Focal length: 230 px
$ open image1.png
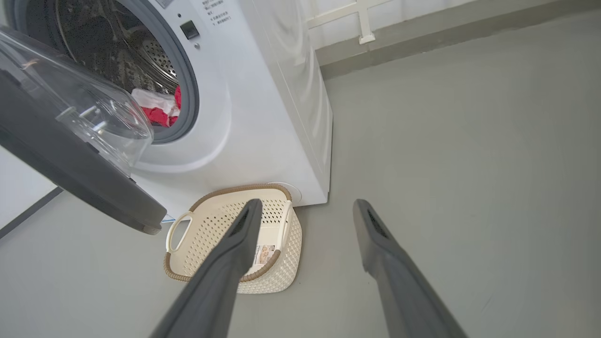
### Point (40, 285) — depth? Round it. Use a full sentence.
Looking through the camera, point (40, 285) is about 86 cm away.

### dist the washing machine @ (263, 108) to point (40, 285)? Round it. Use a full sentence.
The distance from the washing machine @ (263, 108) to point (40, 285) is 120 cm.

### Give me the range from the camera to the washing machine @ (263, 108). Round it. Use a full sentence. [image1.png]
The washing machine @ (263, 108) lies at roughly 39 cm from the camera.

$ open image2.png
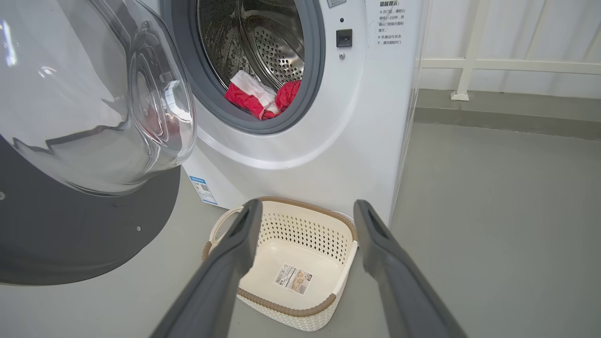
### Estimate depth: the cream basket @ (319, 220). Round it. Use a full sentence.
The range from the camera to the cream basket @ (319, 220) is 52 cm.

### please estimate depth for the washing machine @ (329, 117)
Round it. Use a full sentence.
The camera sees the washing machine @ (329, 117) at a depth of 39 cm.

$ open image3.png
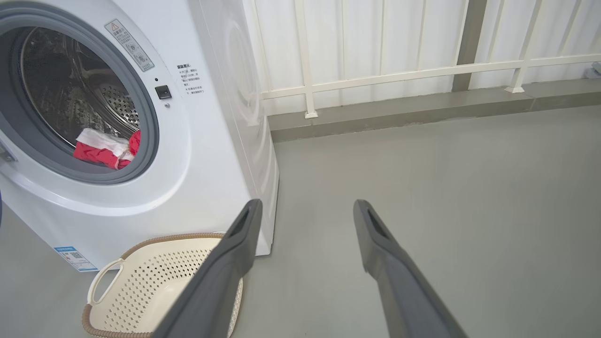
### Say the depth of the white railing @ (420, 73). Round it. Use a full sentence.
Seen from the camera, the white railing @ (420, 73) lies at a depth of 111 cm.

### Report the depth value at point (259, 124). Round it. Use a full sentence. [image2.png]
The z-distance from the camera to point (259, 124) is 47 cm.

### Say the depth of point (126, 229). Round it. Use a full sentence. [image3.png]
In camera coordinates, point (126, 229) has a depth of 55 cm.

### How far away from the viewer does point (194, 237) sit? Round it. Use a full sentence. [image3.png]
Along the camera's viewing axis, point (194, 237) is 54 cm out.

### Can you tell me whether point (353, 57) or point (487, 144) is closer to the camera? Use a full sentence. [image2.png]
Comparing how far point (353, 57) and point (487, 144) are from the camera, the nearer is point (353, 57).

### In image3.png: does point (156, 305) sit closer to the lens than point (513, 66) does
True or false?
True.

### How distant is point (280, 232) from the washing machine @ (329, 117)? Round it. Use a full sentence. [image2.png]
Taking depth into account, the washing machine @ (329, 117) and point (280, 232) are 34 cm apart.

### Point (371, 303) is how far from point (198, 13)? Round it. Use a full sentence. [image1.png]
Taking depth into account, point (198, 13) and point (371, 303) are 53 cm apart.

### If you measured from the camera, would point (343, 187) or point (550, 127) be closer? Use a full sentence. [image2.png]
Of point (343, 187) and point (550, 127), the camera is closer to point (343, 187).

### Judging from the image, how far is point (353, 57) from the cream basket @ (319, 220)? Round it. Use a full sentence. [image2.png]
The segment joining point (353, 57) and the cream basket @ (319, 220) has a length of 34 cm.

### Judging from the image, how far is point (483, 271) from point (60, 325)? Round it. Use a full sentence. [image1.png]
The direct distance between point (483, 271) and point (60, 325) works out to 113 cm.

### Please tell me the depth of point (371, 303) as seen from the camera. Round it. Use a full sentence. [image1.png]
Relative to the camera, point (371, 303) sits at a depth of 41 cm.

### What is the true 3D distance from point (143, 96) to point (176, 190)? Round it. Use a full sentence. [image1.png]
A straight line from point (143, 96) to point (176, 190) would be 25 cm long.

